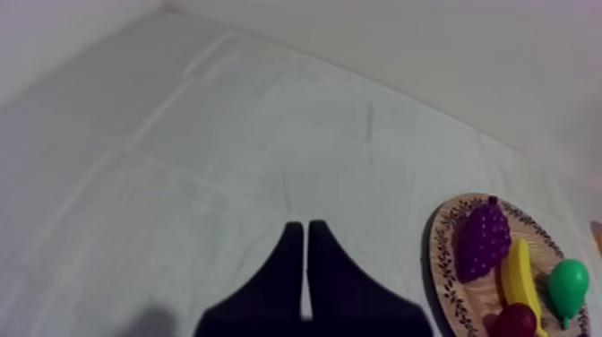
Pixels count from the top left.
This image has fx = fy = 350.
Query: What's the camera depth reading for point x=506, y=53 in cm? No need to be exact. Leave out the unit.
Result: 55
Query: Depth reading at point x=507, y=74 in cm? No need to be exact. Leave out the unit.
Result: 57
Query: what depth is point x=50, y=25 at
Report lengths in cm. No need to be exact. Leave out the unit.
Result: 40
Query: Estimate the camera's range to point x=48, y=189. Report lengths in cm. No need to be exact. Leave out the unit.
Result: 30
Query: is the camera less than 60 cm away from point x=83, y=217
(yes/no)
Result: Yes
